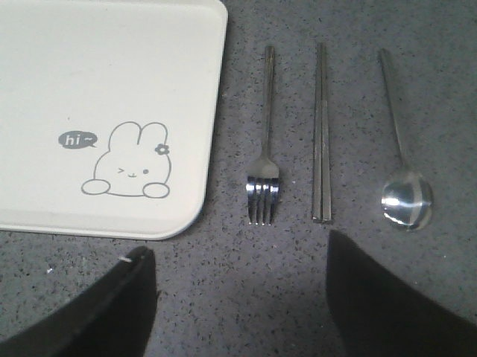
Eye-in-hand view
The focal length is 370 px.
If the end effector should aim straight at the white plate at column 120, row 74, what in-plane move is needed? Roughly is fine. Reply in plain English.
That's 112 mm to the left and 34 mm up.

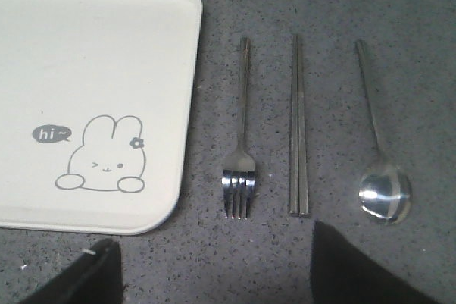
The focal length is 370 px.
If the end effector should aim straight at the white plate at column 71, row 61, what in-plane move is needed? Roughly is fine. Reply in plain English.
That's 134 mm to the left and 35 mm up.

